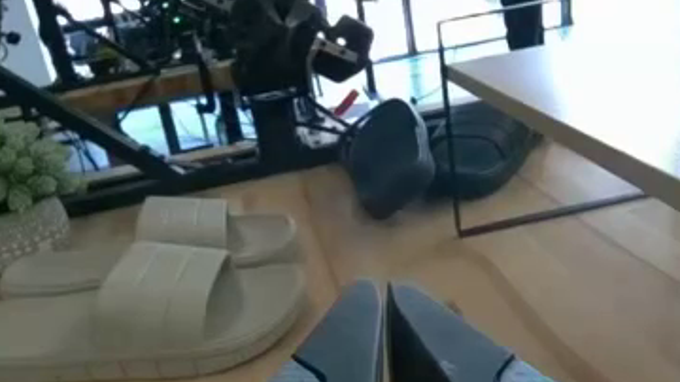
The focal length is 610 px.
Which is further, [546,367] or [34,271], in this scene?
[34,271]

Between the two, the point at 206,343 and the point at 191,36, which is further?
the point at 191,36

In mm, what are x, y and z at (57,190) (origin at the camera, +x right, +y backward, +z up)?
(-269, -583, 1)

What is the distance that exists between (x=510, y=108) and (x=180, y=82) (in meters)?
1.431

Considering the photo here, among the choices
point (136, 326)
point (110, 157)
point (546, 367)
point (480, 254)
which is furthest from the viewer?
point (110, 157)

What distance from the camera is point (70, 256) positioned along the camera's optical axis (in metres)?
0.558

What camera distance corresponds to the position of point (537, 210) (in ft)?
1.795

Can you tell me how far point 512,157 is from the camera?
0.618m

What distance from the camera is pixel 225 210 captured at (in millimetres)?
529

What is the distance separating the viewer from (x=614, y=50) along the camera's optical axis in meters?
0.433

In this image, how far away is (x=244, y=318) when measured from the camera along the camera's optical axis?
0.424 meters

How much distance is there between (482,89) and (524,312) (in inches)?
5.94

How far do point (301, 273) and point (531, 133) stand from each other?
1.078 feet

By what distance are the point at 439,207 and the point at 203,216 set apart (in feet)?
0.729

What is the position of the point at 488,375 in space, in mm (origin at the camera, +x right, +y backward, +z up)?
(17, -70, -21)

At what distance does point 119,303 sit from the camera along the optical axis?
398 mm

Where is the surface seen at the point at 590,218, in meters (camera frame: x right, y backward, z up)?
(0.210, -0.514, -0.023)

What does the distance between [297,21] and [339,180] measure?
0.658 ft

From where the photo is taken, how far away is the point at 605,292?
41.2 centimetres

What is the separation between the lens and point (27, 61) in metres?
2.009

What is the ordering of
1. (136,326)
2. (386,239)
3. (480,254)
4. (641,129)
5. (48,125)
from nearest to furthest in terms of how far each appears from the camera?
(641,129), (136,326), (480,254), (386,239), (48,125)

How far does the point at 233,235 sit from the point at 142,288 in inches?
5.85

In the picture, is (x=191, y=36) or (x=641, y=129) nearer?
(x=641, y=129)
